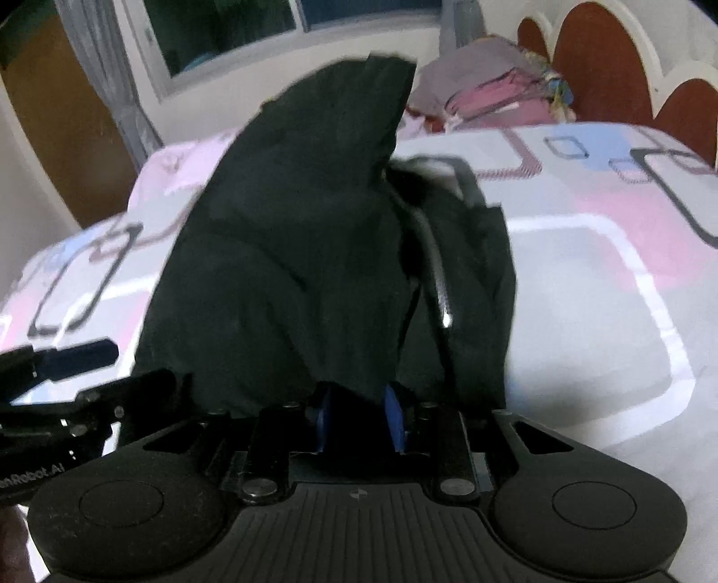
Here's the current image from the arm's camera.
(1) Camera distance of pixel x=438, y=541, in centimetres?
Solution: Somewhere near 4.5 centimetres.
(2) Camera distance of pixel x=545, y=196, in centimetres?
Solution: Somewhere near 37.2 centimetres.
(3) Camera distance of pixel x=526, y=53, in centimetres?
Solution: Somewhere near 101.5 centimetres.
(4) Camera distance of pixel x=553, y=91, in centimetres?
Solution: Somewhere near 94.5 centimetres.
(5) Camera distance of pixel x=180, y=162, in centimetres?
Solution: Somewhere near 98.6 centimetres.
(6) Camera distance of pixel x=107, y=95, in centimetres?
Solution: Somewhere near 116.6 centimetres.
